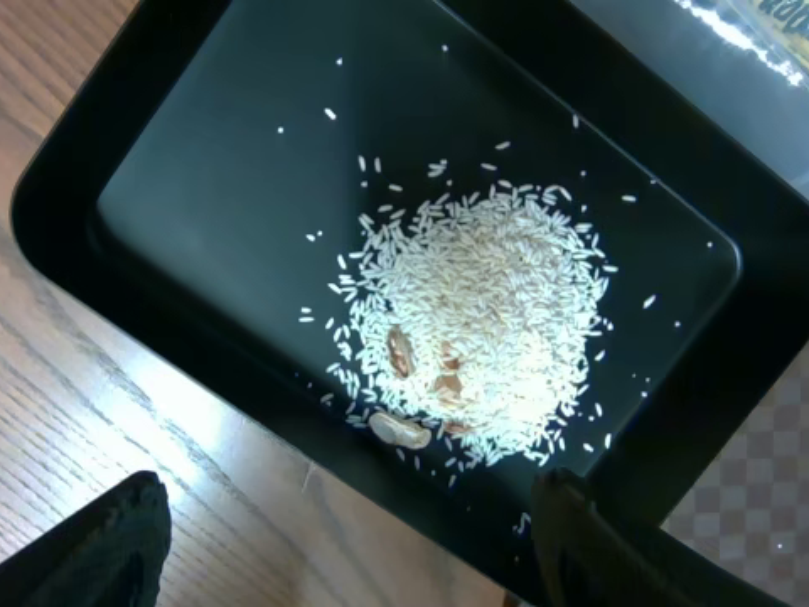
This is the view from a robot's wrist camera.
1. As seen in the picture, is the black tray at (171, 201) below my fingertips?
No.
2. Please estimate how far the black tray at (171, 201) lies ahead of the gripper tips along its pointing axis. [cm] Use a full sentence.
In the pointing direction, the distance still to close between the jaws and the black tray at (171, 201) is 15.3 centimeters.
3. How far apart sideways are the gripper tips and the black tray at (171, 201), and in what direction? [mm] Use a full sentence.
Laterally, the black tray at (171, 201) lies away from the gripper tips by 73 millimeters to the left.
